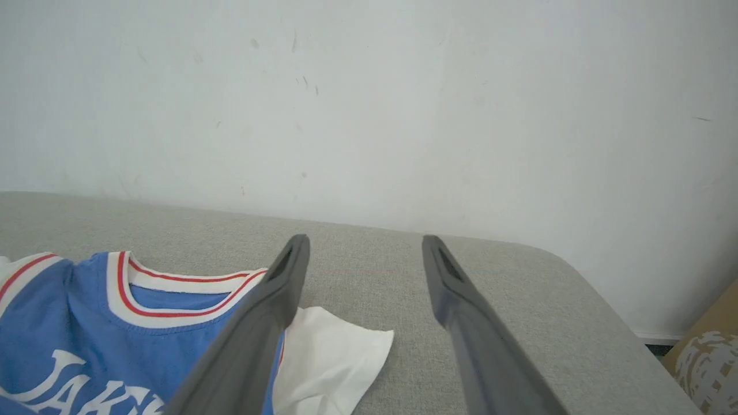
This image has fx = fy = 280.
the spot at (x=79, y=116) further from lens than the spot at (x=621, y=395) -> yes
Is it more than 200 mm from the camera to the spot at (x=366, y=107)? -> yes
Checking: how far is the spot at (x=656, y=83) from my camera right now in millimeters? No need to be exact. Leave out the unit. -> 432
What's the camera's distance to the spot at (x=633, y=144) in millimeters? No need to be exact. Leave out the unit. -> 479
